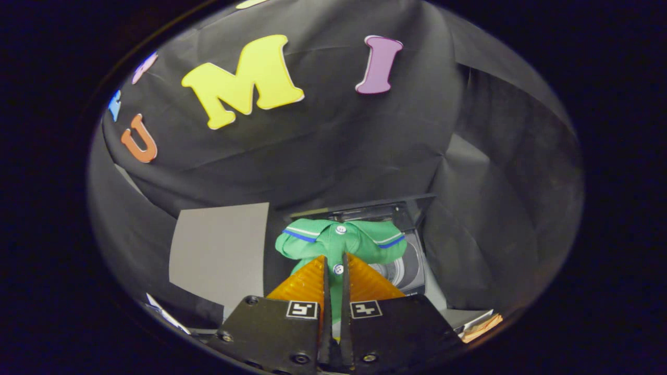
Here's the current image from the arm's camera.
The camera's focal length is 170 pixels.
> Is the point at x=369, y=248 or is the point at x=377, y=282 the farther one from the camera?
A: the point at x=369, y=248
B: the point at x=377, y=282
A: the point at x=369, y=248
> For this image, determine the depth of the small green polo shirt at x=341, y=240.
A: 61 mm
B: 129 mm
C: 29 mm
B: 129 mm
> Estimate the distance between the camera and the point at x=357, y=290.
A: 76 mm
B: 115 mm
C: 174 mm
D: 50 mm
A: 76 mm
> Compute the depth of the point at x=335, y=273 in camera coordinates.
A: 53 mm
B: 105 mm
B: 105 mm
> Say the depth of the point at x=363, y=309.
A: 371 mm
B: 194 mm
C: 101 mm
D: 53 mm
D: 53 mm
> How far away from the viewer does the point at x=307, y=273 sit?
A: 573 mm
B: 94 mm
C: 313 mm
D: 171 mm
B: 94 mm
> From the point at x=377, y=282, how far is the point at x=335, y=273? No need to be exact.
34 mm
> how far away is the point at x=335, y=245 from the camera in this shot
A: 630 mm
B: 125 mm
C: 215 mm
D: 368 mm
B: 125 mm
